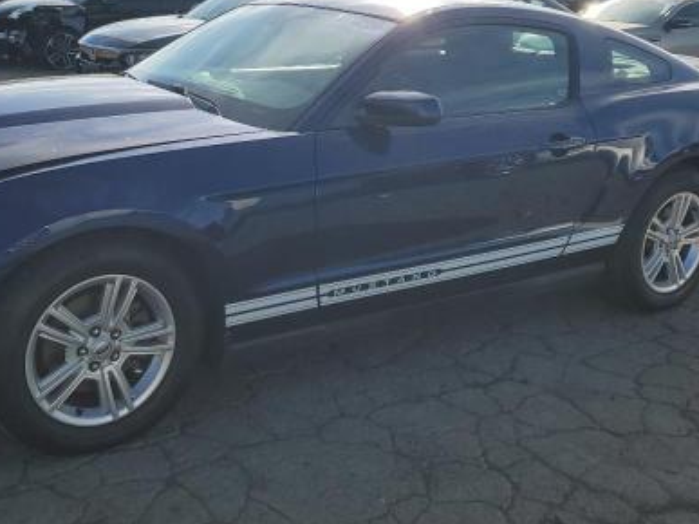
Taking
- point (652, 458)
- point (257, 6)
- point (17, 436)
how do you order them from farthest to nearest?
point (257, 6) → point (652, 458) → point (17, 436)

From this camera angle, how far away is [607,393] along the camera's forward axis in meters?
3.81

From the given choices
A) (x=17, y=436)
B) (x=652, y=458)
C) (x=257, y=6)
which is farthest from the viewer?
(x=257, y=6)

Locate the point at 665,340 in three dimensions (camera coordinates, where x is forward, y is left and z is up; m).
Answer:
(4.40, -1.49, -0.37)

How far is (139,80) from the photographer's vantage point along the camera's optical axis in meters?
3.97

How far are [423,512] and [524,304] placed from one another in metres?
2.03

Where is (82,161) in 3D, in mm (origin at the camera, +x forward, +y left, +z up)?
(2837, 874, 327)

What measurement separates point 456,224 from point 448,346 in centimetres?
70

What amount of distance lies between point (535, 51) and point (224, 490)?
7.96 feet

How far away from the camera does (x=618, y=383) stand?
3.90 metres

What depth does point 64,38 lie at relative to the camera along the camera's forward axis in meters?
11.9

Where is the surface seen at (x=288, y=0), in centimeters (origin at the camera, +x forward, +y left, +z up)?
(426, 30, 127)

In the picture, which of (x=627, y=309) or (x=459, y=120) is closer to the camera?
(x=459, y=120)

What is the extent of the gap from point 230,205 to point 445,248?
1030mm

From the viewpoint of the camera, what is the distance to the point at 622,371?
159 inches

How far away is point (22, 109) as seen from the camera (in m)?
3.26

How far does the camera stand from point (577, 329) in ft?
14.6

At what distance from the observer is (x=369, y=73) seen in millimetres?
3496

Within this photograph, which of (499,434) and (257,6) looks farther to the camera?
(257,6)

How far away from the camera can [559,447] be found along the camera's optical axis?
336cm

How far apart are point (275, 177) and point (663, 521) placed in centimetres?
169

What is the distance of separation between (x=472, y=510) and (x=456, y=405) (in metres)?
0.70

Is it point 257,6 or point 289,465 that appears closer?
point 289,465
